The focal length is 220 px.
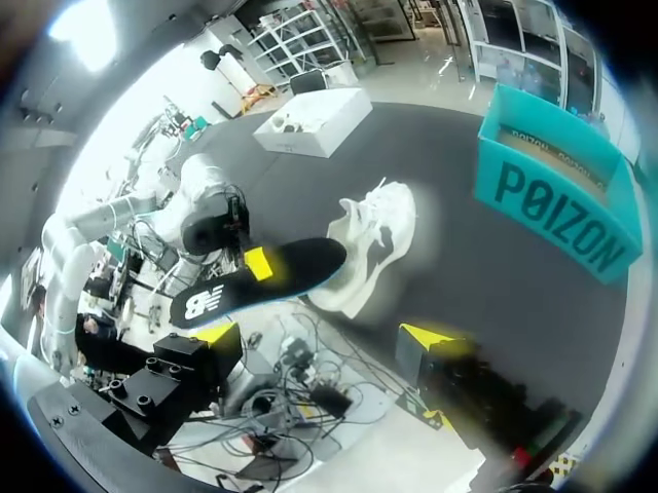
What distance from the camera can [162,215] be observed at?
361 mm

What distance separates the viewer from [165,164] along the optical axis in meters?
3.095

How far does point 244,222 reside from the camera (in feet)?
0.991

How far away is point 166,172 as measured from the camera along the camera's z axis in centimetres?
302.7

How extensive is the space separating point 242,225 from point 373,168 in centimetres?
37.3

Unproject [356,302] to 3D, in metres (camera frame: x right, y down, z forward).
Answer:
(0.060, 0.092, 0.364)

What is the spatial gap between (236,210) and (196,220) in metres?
0.065

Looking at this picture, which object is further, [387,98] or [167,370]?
[387,98]

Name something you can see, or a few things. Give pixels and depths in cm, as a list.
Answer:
- shoe (375, 239): 34.4 cm
- insole (262, 285): 25.9 cm

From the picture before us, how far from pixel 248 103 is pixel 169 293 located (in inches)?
178.51

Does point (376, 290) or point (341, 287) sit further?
point (376, 290)

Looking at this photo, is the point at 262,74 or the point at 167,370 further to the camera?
the point at 262,74

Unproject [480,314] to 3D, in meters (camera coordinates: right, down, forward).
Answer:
(0.264, 0.109, 0.277)

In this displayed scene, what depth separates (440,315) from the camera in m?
0.312

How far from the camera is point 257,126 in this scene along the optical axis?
1.074 m

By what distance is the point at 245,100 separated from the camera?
3.970 m

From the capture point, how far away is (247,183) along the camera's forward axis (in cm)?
78.9
